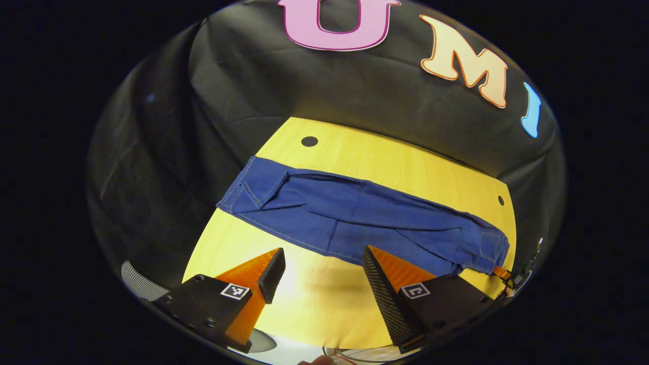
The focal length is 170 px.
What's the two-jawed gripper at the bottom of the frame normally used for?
It's used for grasping and holding objects so they can be picked up or moved.

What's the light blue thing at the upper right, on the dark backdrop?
A cut-out letter I

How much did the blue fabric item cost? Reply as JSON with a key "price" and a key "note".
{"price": null, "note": "can't tell the price from a photo"}

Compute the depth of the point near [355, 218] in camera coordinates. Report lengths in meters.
0.362 m or so.

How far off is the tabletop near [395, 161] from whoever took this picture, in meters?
About 0.481 m from the camera.

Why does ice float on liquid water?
Ice is less dense than liquid water because its molecules spread out into an open crystal structure when it freezes.

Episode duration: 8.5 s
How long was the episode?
8.5 s

